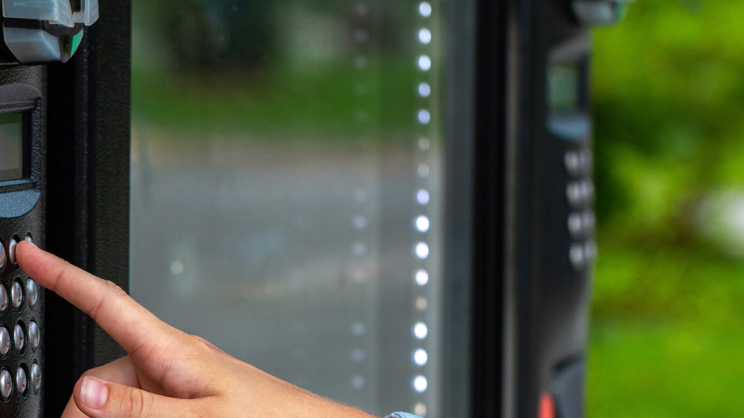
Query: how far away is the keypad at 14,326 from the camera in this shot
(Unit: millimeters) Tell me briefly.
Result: The keypad at 14,326 lies at roughly 952 millimeters from the camera.
